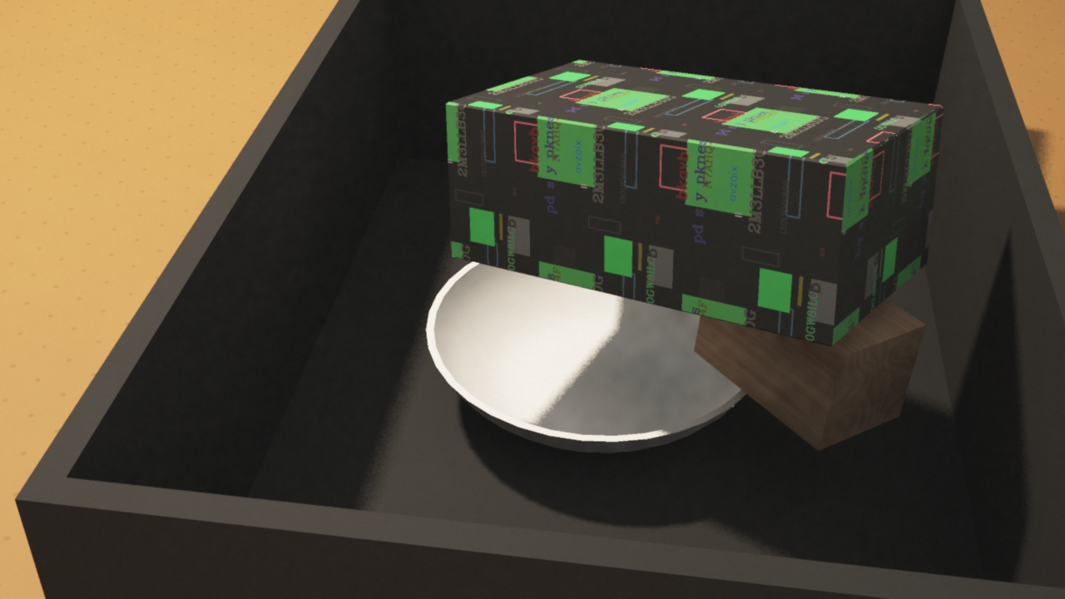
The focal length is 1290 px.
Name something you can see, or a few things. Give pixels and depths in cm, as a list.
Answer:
- box [697,192]: 43.6 cm

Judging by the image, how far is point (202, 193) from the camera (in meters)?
0.692

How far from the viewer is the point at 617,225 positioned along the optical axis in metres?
0.459

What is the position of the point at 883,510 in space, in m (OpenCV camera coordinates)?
(0.137, 0.082, 0.504)

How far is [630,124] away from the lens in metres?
0.452

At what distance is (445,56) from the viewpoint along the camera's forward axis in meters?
0.680

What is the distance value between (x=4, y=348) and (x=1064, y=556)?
1.464 ft

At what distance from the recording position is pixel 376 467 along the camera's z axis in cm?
52.0

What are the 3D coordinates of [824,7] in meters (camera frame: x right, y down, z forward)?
(0.144, -0.144, 0.636)

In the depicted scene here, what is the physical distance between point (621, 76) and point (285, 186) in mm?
143

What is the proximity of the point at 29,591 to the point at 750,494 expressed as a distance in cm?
27.3

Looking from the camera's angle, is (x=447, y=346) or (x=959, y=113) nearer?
(x=447, y=346)

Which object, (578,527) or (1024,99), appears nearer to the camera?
(578,527)

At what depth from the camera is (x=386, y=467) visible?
1.705 ft

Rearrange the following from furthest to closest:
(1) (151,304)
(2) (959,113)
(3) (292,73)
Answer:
(2) (959,113)
(3) (292,73)
(1) (151,304)

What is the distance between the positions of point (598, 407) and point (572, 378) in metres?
0.022

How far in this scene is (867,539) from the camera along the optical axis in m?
0.492

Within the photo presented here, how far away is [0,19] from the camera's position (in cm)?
86.8
